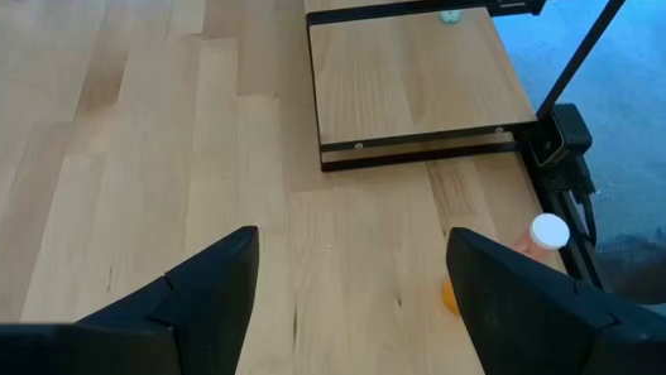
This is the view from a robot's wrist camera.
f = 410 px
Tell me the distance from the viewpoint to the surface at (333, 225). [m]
0.380 m

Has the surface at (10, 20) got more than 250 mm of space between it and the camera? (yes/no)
Yes

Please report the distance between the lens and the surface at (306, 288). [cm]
35.2 cm

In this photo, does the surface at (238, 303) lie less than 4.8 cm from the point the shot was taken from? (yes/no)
No

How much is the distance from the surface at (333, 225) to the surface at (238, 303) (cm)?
29.1 cm

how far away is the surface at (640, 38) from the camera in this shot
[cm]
165.2 cm

